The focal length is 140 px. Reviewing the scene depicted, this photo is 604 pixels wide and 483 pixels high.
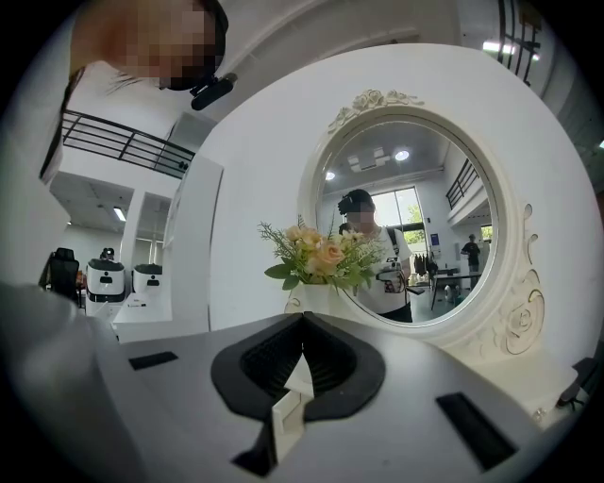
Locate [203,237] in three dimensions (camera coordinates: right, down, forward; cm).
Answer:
(-67.2, -3.6, 85.5)

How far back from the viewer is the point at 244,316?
568mm

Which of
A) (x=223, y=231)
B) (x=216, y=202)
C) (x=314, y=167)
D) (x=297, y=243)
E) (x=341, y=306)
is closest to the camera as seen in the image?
(x=297, y=243)

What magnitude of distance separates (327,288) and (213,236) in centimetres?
91.1

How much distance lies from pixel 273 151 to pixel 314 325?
29.52 inches

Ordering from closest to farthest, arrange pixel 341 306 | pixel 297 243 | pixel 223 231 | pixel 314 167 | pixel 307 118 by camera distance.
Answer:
pixel 297 243 < pixel 341 306 < pixel 314 167 < pixel 307 118 < pixel 223 231

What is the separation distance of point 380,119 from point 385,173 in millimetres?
192

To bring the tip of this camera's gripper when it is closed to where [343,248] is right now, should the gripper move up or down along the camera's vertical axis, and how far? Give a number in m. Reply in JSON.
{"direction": "up", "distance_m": 0.043}

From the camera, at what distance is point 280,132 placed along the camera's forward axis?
2.037 ft

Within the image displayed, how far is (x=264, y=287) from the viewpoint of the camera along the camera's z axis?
20.33 inches

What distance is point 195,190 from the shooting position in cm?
82.5

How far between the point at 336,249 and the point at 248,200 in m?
0.60

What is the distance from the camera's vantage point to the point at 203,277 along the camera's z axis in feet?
2.69

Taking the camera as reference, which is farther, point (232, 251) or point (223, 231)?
point (223, 231)

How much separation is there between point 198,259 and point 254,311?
0.58 metres

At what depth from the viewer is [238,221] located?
0.70 meters

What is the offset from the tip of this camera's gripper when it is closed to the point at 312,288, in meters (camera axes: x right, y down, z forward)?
(0.025, 0.029, 0.144)

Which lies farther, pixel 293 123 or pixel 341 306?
pixel 293 123

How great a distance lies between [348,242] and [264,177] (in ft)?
1.80

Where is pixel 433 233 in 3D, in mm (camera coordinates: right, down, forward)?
(291, -20, 251)

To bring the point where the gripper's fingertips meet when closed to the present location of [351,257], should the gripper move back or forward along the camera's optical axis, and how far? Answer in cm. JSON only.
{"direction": "forward", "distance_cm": 13.1}

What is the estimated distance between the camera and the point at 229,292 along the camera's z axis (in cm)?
66.3

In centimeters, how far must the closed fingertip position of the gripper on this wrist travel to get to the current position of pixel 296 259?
14.2

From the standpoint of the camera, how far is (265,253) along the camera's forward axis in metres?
0.54

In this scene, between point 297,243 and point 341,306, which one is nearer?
point 297,243

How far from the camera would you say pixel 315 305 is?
246mm

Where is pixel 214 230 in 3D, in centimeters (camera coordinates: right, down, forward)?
(-59.9, -8.1, 88.3)
